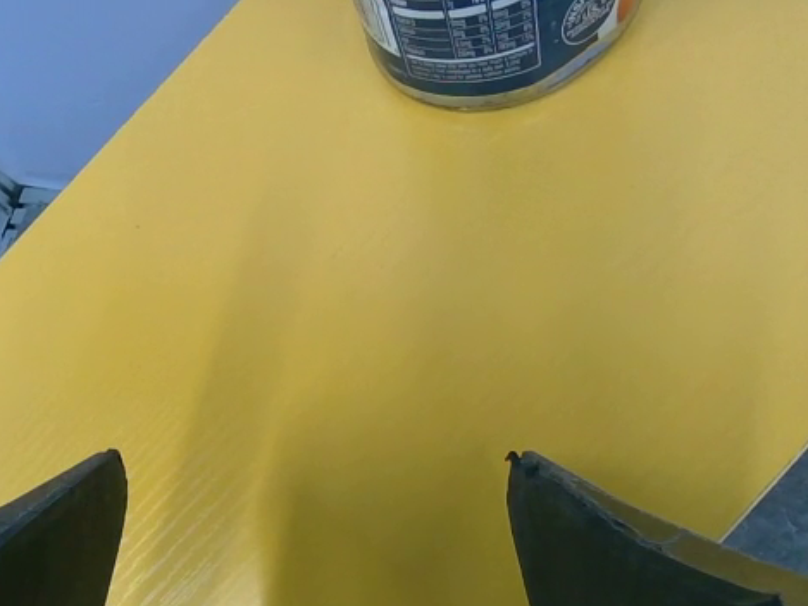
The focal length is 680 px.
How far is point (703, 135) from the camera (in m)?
0.174
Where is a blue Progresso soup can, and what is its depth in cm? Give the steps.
Position in the image: (457, 43)
Edge pixels: (369, 45), (609, 45)
Size in the image = 609 − 369 = 240 px
Real size ≈ 6.8 cm
Depth = focal length × real size / size in the image = 680 × 6.8 / 240 = 19.3 cm
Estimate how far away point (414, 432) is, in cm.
17.6
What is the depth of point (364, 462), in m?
0.178
